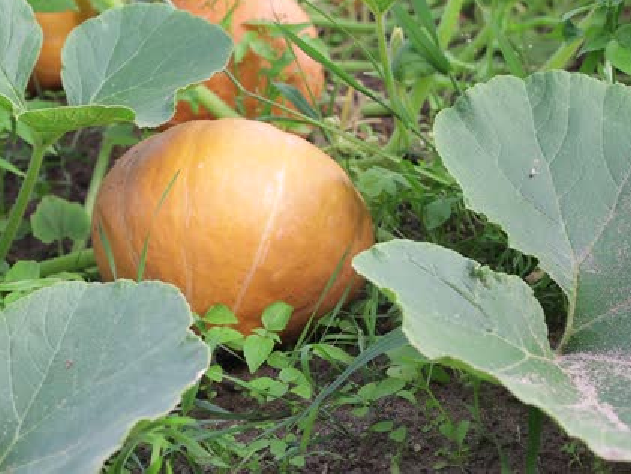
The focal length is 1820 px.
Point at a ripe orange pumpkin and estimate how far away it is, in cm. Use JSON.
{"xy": [236, 219], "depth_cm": 167.6}
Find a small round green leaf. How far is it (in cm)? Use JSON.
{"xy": [60, 221], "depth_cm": 190.1}
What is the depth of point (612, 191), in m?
1.540
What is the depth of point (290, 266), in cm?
168.9
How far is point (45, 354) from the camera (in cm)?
144.6
